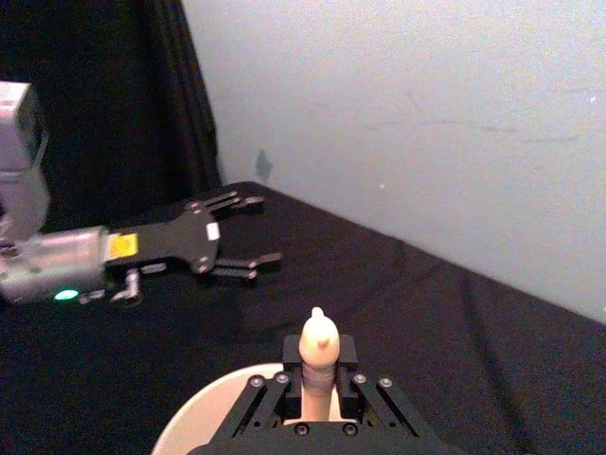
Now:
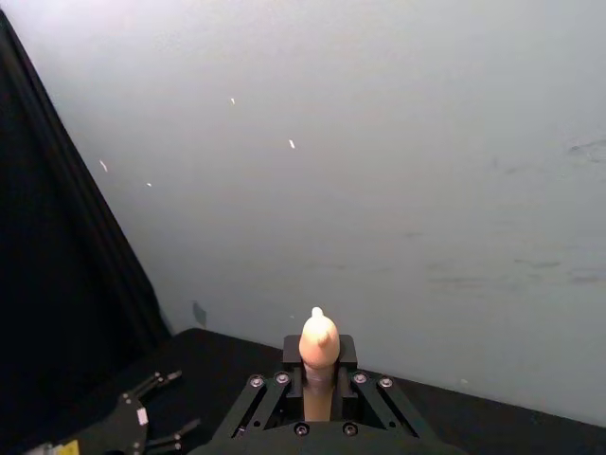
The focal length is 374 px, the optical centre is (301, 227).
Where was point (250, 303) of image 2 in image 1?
[332, 162]
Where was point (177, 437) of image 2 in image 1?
[252, 265]
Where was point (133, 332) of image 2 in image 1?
[187, 170]
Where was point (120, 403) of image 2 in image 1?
[187, 211]
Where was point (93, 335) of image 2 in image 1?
[146, 160]
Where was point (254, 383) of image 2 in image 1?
on the gripper
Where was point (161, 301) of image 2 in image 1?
[221, 146]
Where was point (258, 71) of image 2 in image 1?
out of view
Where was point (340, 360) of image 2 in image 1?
on the gripper
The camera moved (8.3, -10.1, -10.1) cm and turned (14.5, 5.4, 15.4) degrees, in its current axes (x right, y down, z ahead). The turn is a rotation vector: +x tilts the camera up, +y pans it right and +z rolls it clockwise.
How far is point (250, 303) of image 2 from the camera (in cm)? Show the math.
In image 1: (332, 162)
Lens distortion: small
Without the rotation = (332, 162) rotated by (-14.5, -5.4, -15.4) degrees = (291, 255)
Parallax in y = 255 - 303 = -48 px
Pixels from centre = 255 - 227 = 28 px
Depth = (focal length × move down - pixels from centre × move ahead) / parallax = (374 × (-10.1) - 28 × (-10.1)) / (-48) = (-3777.4 - (-282.8)) / (-48) = -3494.6 / (-48) = 72.8 cm
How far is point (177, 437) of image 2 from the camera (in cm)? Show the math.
In image 1: (252, 265)
Lens distortion: small
Without the rotation = (252, 265) rotated by (-14.5, -5.4, -15.4) degrees = (238, 384)
Parallax in x = 238 - 177 = 61 px
Pixels from centre = 238 - 301 = -63 px
Depth = (focal length × move right - pixels from centre × move ahead) / parallax = (374 × 8.3 - (-63) × (-10.1)) / 61 = (3104.2 - 636.3) / 61 = 2467.9 / 61 = 40.5 cm
